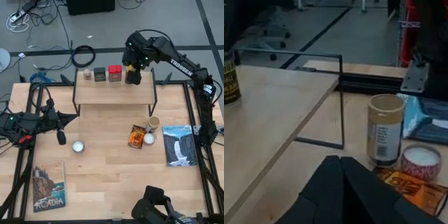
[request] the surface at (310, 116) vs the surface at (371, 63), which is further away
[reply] The surface at (371, 63).
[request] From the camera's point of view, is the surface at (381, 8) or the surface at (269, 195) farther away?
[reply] The surface at (381, 8).
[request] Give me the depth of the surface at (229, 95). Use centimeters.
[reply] 42.8 cm.
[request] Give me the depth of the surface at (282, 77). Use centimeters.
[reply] 50.5 cm.
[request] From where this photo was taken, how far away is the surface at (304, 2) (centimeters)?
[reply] 507.0 cm.
